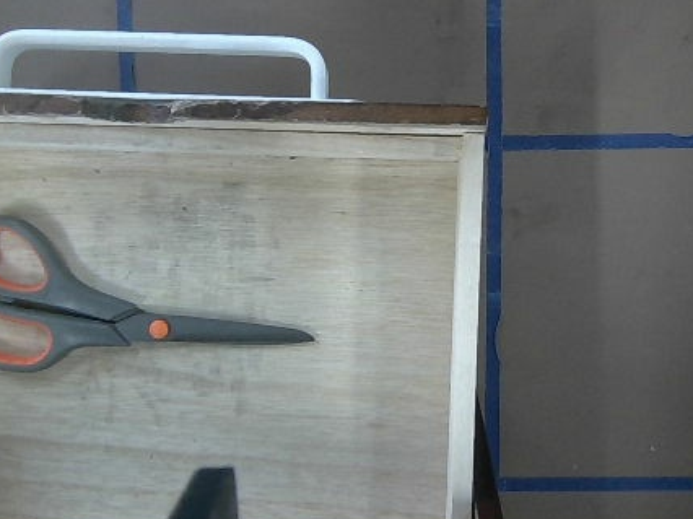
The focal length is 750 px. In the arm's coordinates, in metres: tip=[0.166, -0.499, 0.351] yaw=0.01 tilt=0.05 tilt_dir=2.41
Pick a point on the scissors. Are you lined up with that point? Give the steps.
Scissors: at (46, 314)
Going straight down, the gripper lands at: (446, 286)
Gap right in the image ≈ -0.211 m
Gap up in the image ≈ -0.012 m
Image right, in the arm's axes = (cos(yaw), sin(yaw)) = (cos(0.01), sin(0.01)) = (1.000, 0.010)
Image up, in the arm's axes = (-sin(yaw), cos(yaw)) = (-0.010, 1.000)
Move = gap right × image right + gap up × image up = -0.211 × (1.000, 0.010) + (-0.012) × (-0.010, 1.000) = (-0.211, -0.014) m
Goal = tip + move = (0.166, -0.499) + (-0.211, -0.014) = (-0.045, -0.513) m
Length of the move = √((-0.211)² + (-0.014)²) = 0.211 m
Lined up (within 0.02 m)? 0.211 ≥ 0.02, so no
